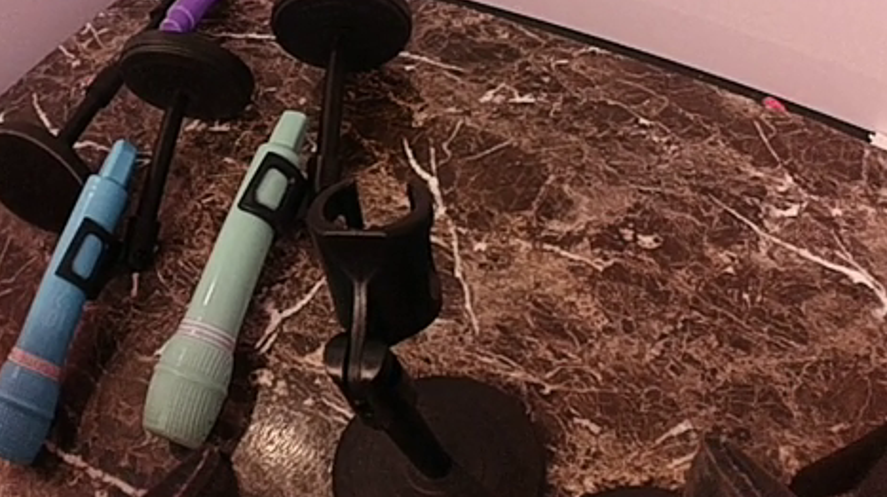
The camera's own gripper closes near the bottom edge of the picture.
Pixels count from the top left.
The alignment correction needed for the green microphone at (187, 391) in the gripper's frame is 15.2 cm left and 16.7 cm down.
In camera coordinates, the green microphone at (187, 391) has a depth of 31.8 cm.
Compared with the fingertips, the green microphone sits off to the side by 15.2 cm left.
